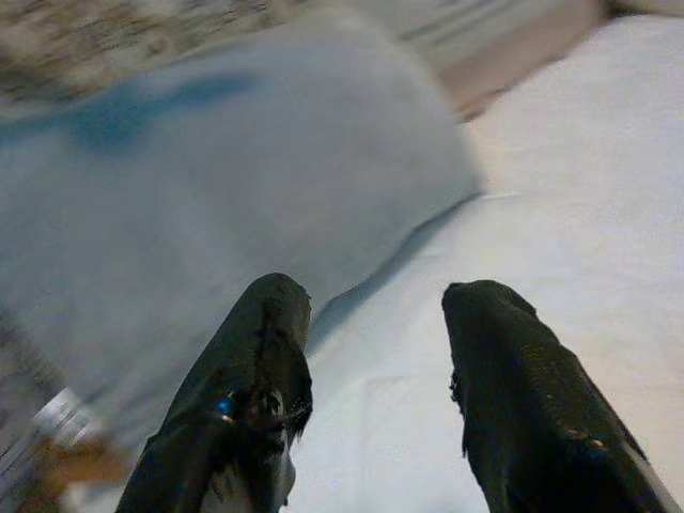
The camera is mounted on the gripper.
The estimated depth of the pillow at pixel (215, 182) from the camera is 28.4 centimetres.
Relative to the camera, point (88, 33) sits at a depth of 33.4 centimetres.
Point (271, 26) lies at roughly 43.3 centimetres from the camera.
